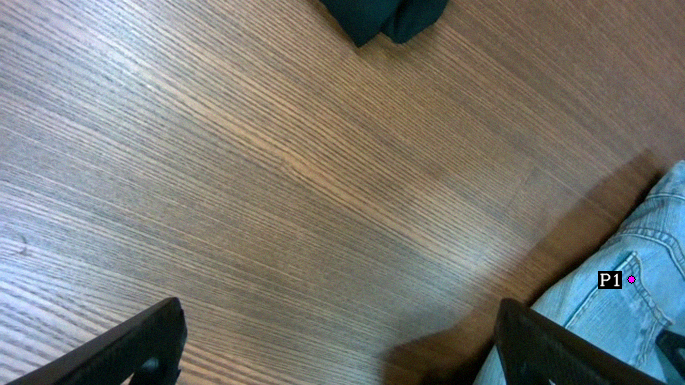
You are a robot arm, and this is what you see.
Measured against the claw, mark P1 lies right.
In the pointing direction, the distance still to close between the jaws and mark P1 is 0.148 m.
